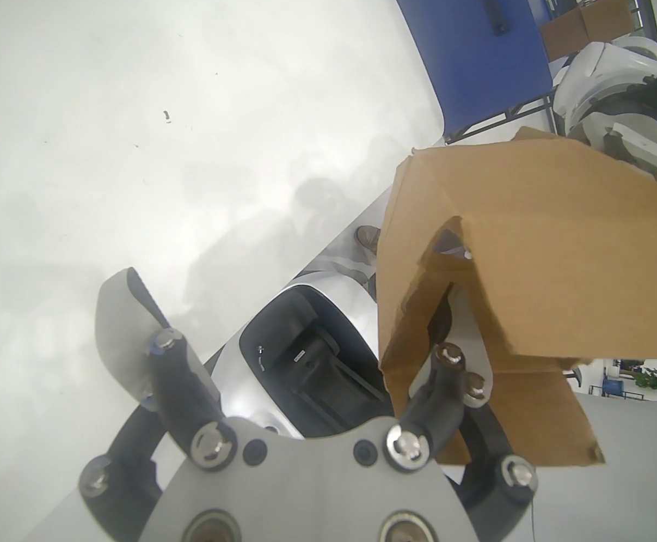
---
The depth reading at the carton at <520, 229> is 78 mm.
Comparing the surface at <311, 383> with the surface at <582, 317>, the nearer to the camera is the surface at <582, 317>.
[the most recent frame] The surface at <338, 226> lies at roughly 365 mm from the camera.
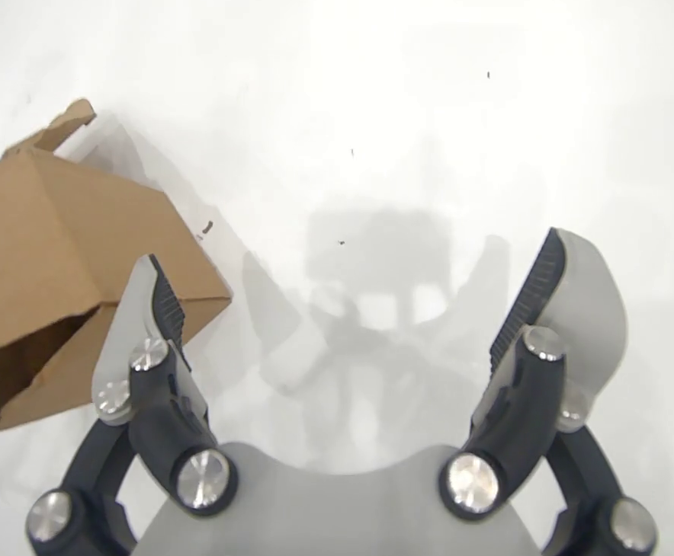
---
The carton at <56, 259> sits 117 mm from the camera.
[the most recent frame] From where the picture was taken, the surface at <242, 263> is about 193 mm away.
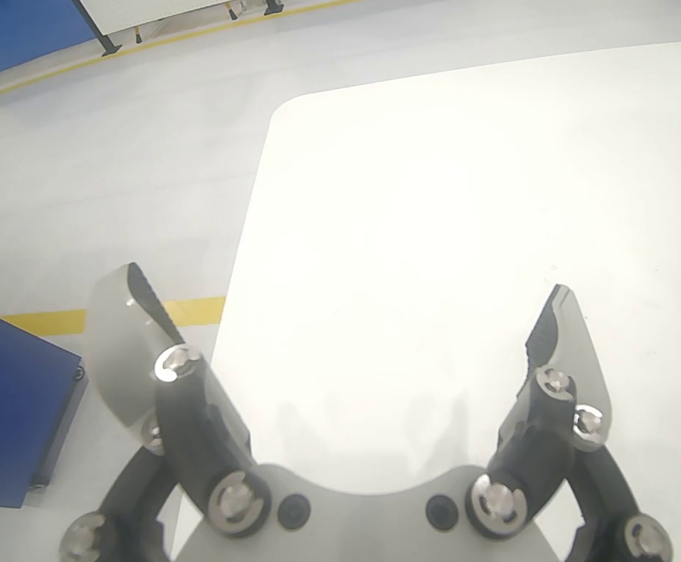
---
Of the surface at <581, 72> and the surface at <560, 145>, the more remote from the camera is the surface at <581, 72>.
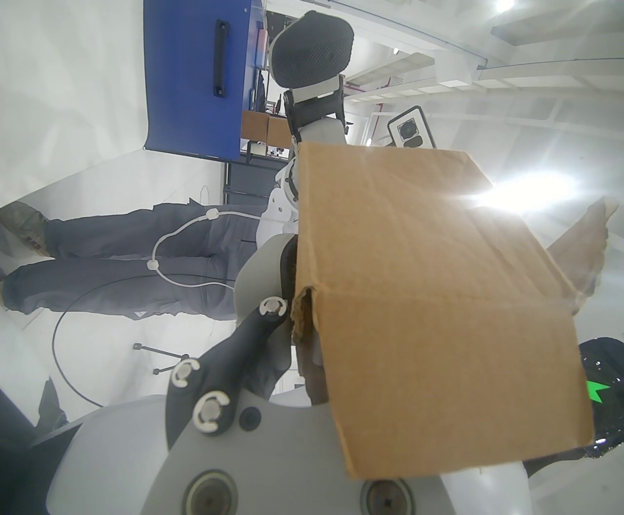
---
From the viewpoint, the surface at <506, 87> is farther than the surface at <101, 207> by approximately 2867 mm.
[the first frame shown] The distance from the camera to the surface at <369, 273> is 1315 mm.
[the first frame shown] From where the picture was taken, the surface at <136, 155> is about 219 mm away.
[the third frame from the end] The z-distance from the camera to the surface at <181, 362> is 90 mm.
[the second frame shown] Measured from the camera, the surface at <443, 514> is 58 mm away.
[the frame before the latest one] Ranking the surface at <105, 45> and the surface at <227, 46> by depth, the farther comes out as the surface at <105, 45>.
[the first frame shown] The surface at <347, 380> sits 811 mm from the camera.
